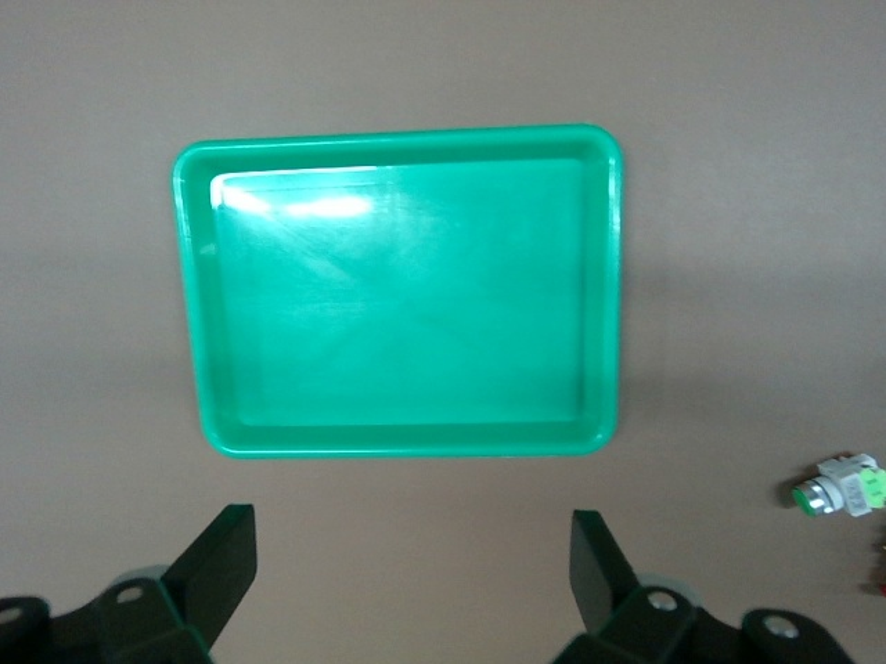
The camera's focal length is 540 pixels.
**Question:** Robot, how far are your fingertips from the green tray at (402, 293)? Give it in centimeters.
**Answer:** about 29.0 cm

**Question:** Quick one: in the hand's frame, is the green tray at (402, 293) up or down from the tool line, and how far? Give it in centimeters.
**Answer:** up 7.4 cm

